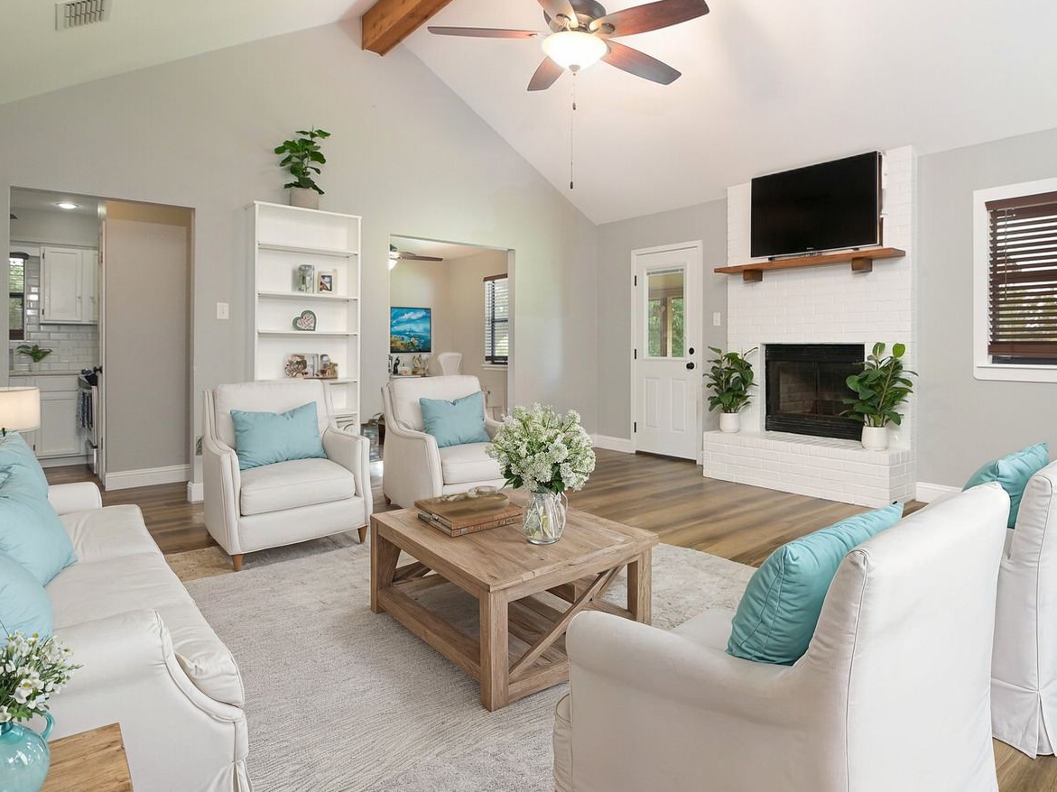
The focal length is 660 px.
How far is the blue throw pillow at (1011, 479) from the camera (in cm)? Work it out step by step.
Opposite edges: (963, 489), (1046, 444)
Real span ~ 31.5 cm
Apparent span = sqrt((1046 - 963)**2 + (489 - 444)**2) = 94 px
Depth = focal length * real span / apparent span = 660 * 31.5 / 94 = 221.2 cm
